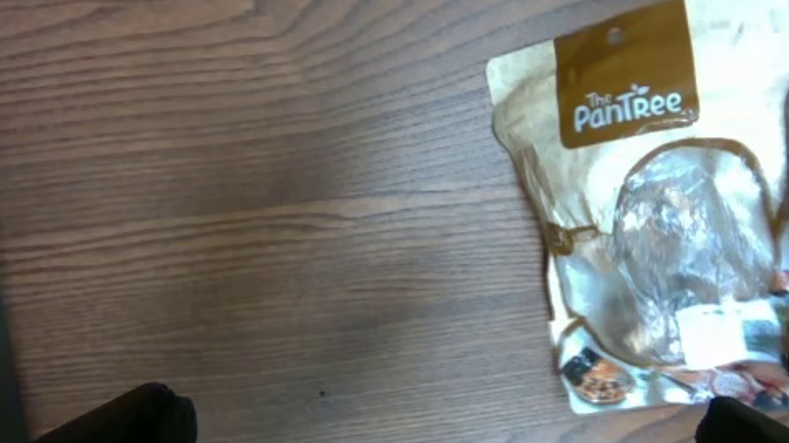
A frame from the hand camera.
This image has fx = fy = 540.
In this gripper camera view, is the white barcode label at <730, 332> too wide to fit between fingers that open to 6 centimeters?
No

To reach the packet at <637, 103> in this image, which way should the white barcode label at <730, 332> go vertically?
Up

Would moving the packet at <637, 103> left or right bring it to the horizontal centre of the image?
Left

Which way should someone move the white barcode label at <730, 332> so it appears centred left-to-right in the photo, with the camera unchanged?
Left

